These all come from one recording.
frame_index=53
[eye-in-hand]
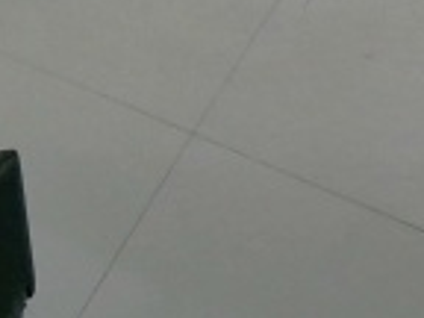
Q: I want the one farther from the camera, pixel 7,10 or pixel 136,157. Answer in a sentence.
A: The more distant is pixel 7,10.
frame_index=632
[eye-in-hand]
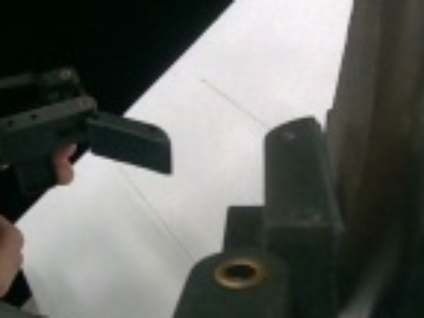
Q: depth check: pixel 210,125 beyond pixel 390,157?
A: yes
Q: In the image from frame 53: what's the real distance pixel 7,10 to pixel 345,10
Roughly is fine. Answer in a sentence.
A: My estimate is 0.13 m.
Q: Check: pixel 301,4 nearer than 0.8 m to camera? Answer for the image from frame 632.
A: yes
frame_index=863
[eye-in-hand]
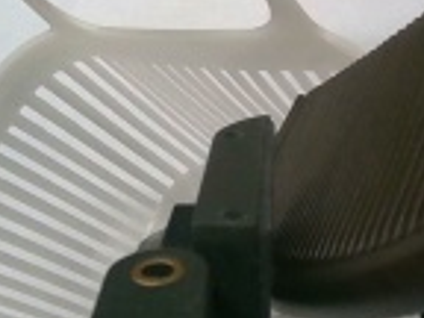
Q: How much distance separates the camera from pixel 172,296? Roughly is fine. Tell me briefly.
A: Roughly 0.07 m.
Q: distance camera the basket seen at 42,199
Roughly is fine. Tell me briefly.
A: Roughly 0.22 m.
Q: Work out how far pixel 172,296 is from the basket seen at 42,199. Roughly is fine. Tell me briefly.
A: Approximately 0.16 m.
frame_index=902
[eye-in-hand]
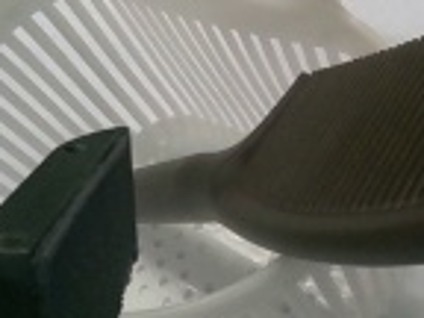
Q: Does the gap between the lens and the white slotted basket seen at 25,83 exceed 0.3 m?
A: no
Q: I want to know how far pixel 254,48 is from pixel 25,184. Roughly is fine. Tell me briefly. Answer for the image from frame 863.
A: Looks like 0.10 m.
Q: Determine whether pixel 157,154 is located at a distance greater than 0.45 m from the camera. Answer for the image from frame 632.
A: no
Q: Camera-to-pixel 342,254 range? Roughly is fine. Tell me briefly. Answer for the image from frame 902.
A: 0.10 m or so.
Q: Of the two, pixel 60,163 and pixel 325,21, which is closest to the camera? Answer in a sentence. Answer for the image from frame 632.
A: Pixel 60,163 is closer to the camera.
